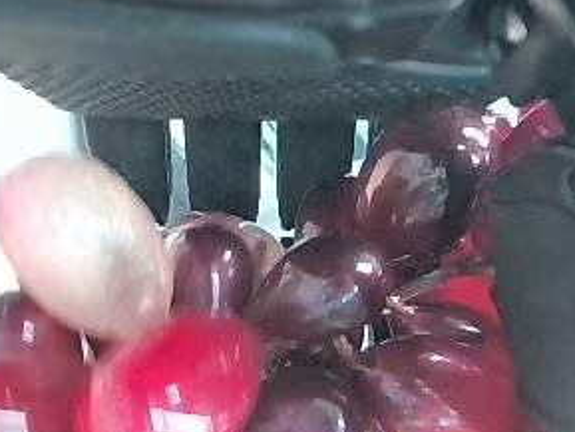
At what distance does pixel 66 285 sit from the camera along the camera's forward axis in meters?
0.08

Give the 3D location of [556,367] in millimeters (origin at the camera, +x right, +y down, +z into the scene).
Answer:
(31, 18, 70)

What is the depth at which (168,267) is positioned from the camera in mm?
85

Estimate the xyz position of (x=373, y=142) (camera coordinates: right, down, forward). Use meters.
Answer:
(0.016, -0.014, 0.121)

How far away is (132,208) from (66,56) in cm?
2.4

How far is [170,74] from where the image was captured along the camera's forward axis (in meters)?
0.07

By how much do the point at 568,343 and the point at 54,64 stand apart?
0.205 feet

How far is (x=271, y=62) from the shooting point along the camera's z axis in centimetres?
6.3

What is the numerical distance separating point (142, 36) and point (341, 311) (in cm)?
5.0

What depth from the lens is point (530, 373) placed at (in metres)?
0.07

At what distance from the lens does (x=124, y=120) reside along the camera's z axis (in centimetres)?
10.5

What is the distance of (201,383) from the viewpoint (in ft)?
0.24

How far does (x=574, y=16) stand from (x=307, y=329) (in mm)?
53

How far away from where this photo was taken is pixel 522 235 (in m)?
0.07

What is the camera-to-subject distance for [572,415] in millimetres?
70

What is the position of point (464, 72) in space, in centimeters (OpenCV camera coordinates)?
(1.9, -1.5, 6.9)

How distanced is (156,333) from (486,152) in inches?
2.29

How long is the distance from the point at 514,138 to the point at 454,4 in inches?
1.39
